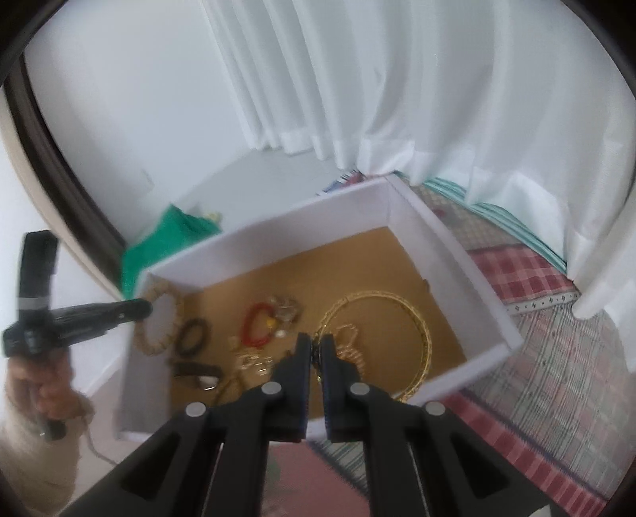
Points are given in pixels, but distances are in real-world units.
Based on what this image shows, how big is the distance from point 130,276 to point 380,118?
72.1 centimetres

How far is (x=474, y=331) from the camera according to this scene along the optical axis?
222 mm

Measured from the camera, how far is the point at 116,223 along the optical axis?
0.695 meters

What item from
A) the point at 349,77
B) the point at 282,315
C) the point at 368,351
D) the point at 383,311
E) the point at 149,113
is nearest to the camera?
the point at 368,351

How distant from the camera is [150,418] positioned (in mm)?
252

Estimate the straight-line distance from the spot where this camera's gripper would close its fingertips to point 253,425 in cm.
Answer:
7.4

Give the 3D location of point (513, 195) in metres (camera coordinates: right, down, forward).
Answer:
(0.378, -0.151, 0.327)

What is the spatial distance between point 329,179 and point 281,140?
289 mm

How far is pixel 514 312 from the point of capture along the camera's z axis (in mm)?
260

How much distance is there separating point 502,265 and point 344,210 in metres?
0.280

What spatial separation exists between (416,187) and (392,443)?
0.515 meters

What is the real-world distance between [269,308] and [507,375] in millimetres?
360

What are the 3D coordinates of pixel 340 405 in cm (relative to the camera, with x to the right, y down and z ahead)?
(0.9, 4.2, 7.0)

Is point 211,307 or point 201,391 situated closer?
point 201,391

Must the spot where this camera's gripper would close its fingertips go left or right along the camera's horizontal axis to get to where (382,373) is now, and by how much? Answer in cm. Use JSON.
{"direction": "right", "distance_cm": 8.2}

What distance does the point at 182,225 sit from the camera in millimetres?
552

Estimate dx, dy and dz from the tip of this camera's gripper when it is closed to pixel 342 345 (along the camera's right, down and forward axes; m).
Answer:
(0.035, 0.055, 0.176)

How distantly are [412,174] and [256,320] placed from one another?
424mm

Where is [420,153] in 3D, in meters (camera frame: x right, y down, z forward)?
(0.212, -0.240, 0.409)

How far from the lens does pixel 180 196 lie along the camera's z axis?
0.826 metres

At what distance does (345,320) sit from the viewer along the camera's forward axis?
33.2 centimetres

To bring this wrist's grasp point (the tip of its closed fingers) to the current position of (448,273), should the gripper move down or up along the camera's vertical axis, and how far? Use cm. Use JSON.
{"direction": "up", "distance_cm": 3.8}

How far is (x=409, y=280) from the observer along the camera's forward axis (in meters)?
0.342

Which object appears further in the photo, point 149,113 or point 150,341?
point 149,113

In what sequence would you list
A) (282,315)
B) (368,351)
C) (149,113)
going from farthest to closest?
(149,113)
(282,315)
(368,351)

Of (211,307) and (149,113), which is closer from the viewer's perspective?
(211,307)

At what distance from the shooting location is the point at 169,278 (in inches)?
15.70
